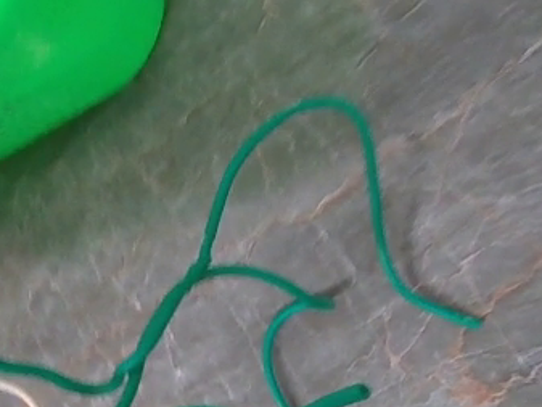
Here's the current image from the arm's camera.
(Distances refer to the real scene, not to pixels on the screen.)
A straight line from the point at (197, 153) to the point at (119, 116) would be 41mm long.
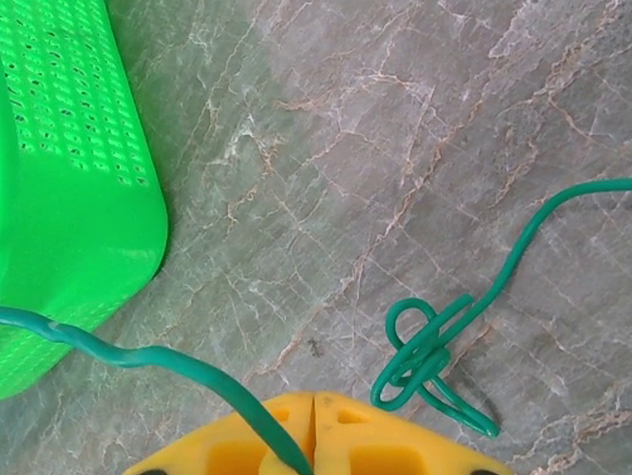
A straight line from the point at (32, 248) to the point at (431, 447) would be 159mm long.
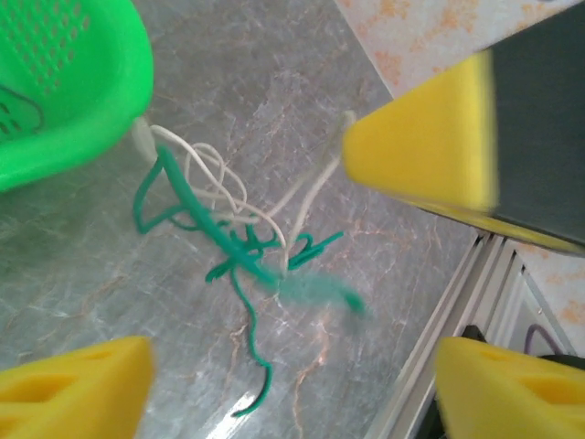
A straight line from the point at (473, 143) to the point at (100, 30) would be 176mm long.
